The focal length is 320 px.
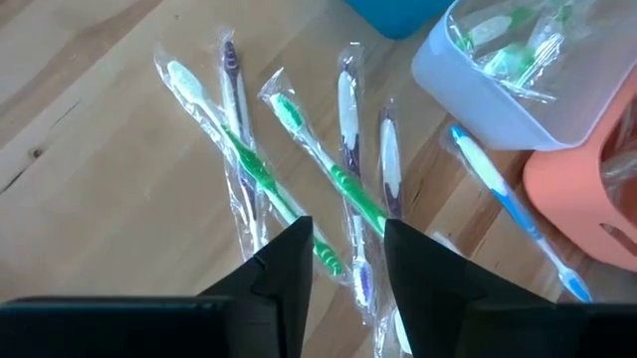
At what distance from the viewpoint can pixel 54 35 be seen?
0.717 feet

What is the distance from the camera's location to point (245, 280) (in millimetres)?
65

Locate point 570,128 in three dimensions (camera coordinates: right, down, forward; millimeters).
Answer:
(167, -36, 213)

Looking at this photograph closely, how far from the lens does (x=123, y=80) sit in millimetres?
224

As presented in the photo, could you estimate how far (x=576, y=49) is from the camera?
0.897 feet

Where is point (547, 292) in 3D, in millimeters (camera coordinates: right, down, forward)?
(192, 94, 270)

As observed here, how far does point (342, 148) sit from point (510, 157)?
0.491 ft

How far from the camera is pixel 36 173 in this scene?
0.685 ft

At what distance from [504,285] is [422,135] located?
213 millimetres

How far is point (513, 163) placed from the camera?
27.5cm

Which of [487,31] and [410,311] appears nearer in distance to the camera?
[410,311]

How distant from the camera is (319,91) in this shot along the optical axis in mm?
249

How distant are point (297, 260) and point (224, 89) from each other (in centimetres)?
18.7

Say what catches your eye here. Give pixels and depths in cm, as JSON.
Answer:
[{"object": "wrapped pale plastic toothbrushes", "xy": [318, 152], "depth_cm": 23.3}]

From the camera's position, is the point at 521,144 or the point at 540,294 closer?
the point at 521,144

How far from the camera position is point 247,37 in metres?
0.243

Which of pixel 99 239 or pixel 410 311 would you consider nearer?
pixel 410 311
